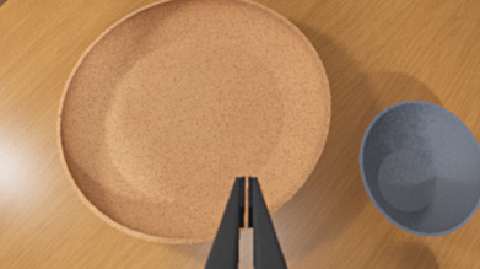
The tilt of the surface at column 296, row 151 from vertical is 60 deg.
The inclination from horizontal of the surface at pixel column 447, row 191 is 56 deg.
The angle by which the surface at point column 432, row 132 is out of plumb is 31 deg.
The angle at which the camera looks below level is 66 deg.
